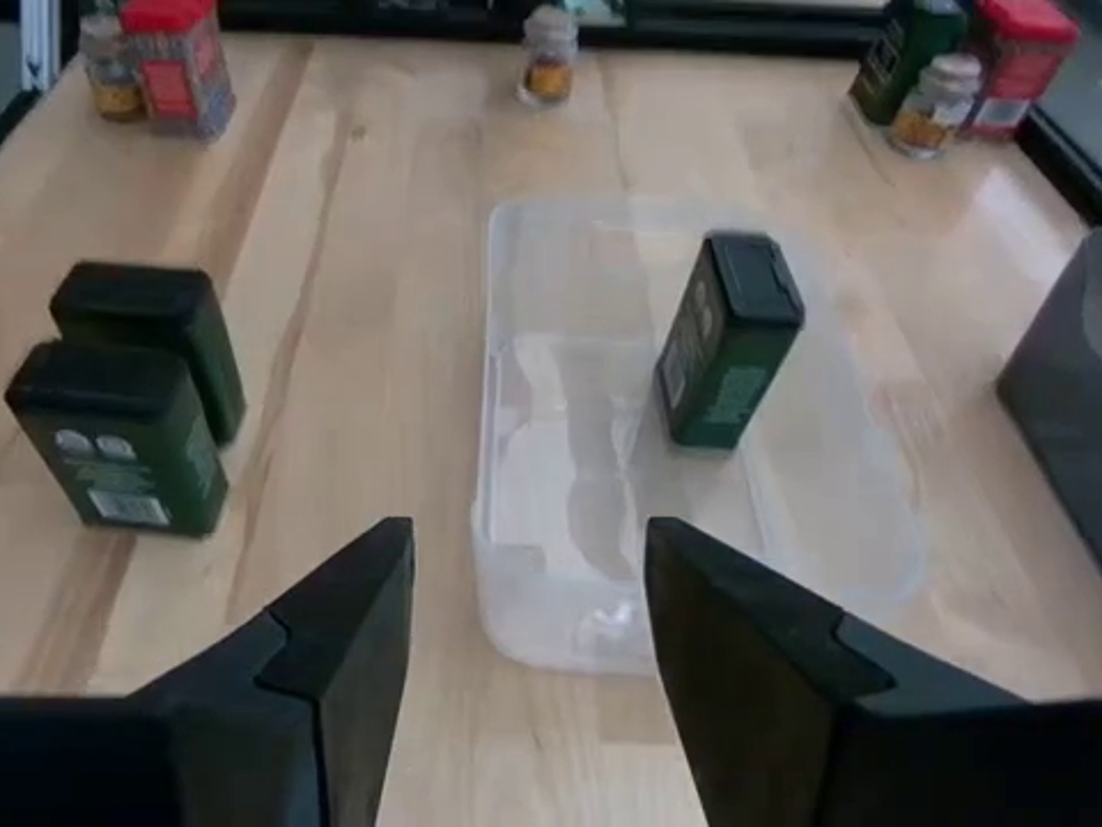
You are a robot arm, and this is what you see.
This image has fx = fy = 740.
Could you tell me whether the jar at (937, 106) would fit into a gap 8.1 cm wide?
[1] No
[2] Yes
2
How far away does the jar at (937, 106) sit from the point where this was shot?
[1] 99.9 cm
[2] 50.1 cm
2
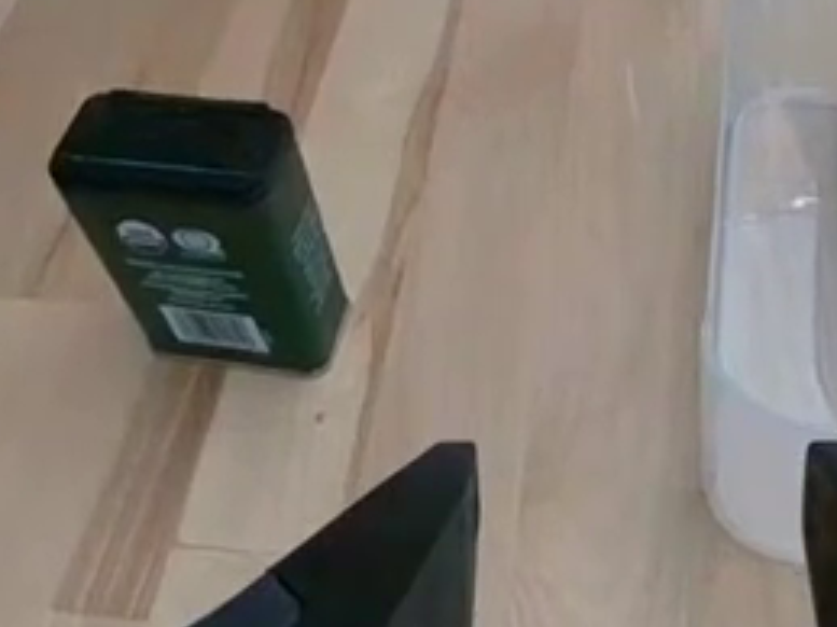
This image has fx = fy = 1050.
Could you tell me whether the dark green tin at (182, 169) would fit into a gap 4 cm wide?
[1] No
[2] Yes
1
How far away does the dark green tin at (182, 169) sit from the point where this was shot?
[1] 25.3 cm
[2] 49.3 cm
1
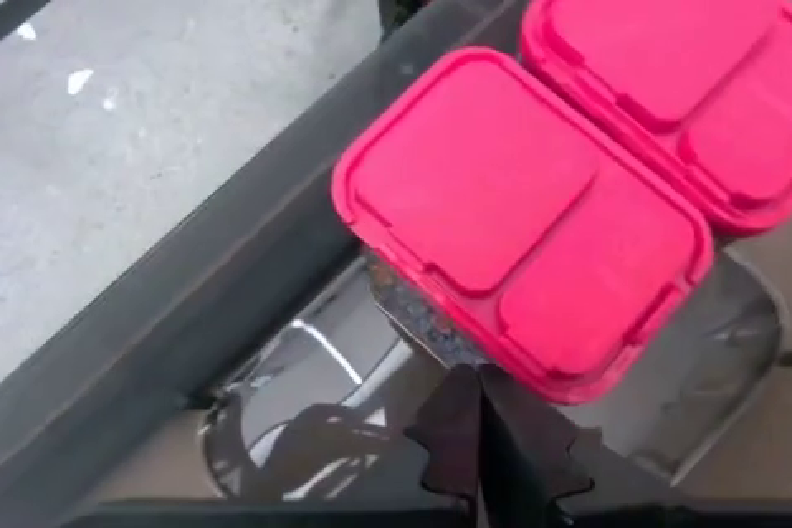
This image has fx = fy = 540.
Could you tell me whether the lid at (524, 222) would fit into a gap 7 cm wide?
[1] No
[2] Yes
2
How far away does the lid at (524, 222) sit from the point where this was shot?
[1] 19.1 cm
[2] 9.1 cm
2
